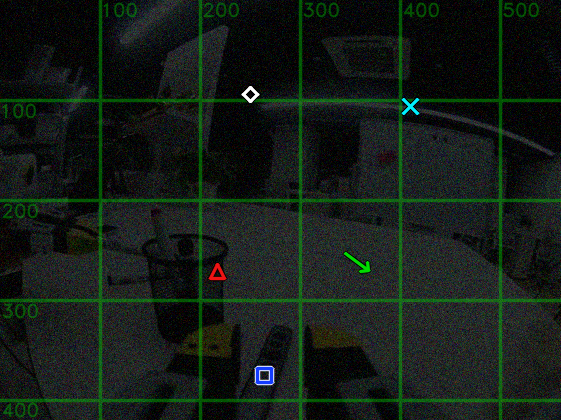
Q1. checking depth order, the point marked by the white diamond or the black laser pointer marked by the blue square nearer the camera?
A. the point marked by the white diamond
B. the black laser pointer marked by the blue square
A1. B

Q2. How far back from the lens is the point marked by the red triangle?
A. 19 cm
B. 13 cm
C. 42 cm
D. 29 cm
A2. A

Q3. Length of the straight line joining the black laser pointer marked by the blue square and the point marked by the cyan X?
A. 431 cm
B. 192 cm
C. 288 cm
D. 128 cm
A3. A

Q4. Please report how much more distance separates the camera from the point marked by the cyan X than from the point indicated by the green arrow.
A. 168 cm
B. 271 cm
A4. B

